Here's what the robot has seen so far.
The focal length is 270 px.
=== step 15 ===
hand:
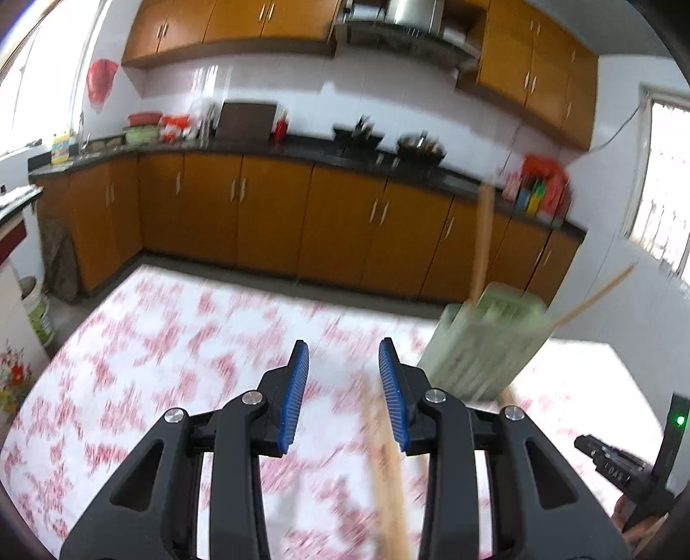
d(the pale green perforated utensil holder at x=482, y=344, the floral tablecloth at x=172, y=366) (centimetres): 35.3
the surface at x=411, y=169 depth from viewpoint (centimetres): 142.4
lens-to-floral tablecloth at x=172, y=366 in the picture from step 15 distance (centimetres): 26.3
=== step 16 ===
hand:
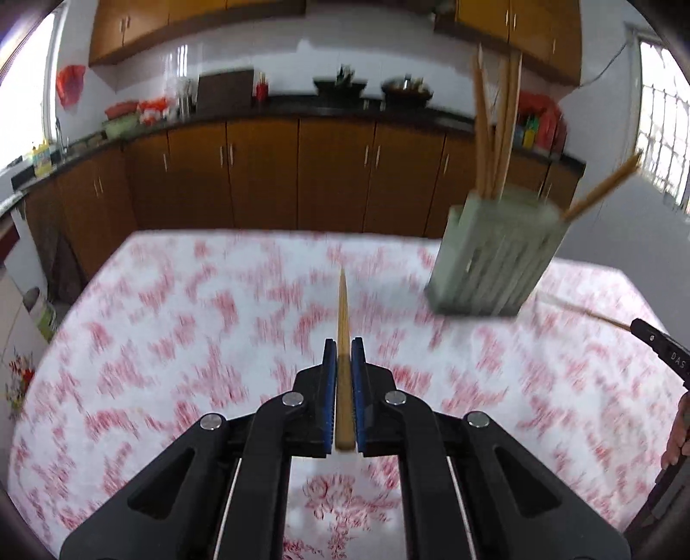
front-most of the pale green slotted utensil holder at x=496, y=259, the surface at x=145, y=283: pale green slotted utensil holder at x=496, y=259
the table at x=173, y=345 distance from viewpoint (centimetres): 22.2
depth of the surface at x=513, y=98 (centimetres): 11.8
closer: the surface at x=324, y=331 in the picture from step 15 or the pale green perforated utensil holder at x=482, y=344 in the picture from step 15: pale green perforated utensil holder at x=482, y=344 in the picture from step 15
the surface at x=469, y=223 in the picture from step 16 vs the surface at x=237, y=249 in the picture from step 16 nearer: surface at x=469, y=223 in the picture from step 16
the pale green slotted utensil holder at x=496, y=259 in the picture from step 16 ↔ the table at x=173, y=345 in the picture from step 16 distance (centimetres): 33.8
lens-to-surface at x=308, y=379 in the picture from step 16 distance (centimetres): 8.7
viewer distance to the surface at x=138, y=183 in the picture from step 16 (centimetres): 121.4
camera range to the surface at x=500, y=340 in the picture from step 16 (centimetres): 26.6
